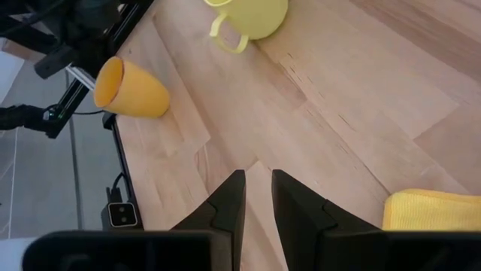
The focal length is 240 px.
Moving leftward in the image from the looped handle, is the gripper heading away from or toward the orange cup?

Toward.

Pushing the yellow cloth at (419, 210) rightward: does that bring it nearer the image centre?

No.

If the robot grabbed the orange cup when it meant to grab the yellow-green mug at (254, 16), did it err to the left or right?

Left.

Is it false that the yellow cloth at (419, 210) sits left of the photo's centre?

Yes.

